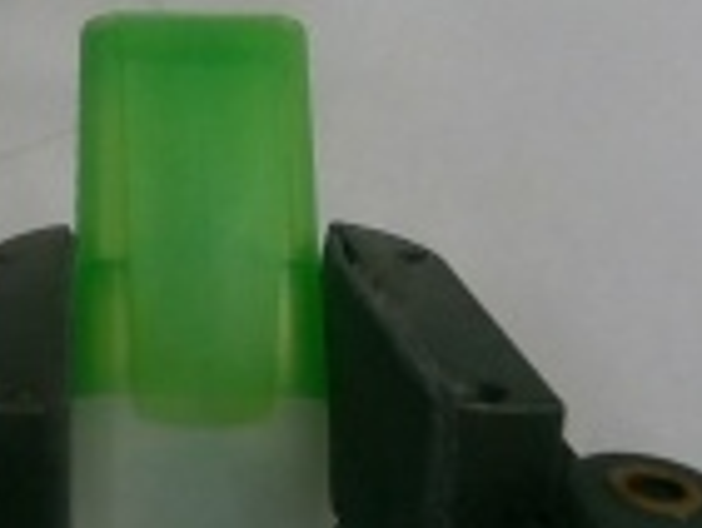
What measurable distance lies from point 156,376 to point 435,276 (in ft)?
0.086

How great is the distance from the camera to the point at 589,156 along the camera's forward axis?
205 millimetres

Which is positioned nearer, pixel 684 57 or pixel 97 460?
pixel 97 460

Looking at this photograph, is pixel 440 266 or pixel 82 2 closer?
pixel 440 266

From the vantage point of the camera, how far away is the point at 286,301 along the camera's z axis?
0.085 m

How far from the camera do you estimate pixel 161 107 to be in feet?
0.290

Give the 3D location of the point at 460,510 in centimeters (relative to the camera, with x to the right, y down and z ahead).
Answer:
(0.7, 1.6, 7.5)

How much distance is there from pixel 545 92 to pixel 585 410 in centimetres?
6.3

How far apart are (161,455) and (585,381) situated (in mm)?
116

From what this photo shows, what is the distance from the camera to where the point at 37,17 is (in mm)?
211

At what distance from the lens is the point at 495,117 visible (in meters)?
0.208

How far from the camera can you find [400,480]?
0.262 feet

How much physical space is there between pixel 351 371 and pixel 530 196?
0.117 meters

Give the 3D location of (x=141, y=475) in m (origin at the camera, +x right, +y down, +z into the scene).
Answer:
(-0.015, 0.015, 0.078)

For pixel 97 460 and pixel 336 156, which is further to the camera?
pixel 336 156

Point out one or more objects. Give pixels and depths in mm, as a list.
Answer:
- translucent green cap [196,261]: 84 mm

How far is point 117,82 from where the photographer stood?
89mm

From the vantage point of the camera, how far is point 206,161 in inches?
3.45
